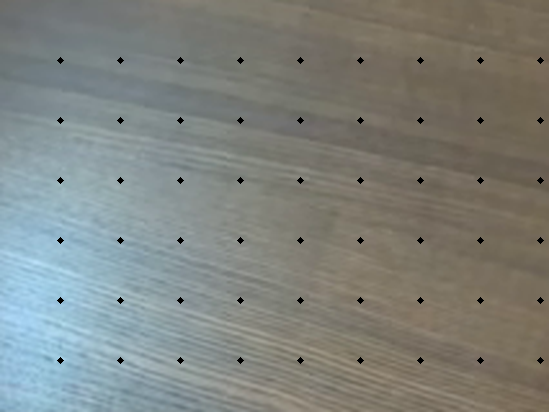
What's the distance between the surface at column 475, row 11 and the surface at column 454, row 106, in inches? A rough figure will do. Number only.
2

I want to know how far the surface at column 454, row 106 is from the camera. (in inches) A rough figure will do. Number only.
16

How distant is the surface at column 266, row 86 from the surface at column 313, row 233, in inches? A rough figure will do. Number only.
3

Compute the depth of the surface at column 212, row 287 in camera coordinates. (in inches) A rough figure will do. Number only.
15

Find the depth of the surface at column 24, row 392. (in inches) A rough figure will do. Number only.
15

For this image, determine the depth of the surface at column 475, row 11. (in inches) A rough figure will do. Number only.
17

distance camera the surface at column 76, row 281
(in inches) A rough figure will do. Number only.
15

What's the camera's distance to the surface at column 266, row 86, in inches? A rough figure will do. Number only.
16

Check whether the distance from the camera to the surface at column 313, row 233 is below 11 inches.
No

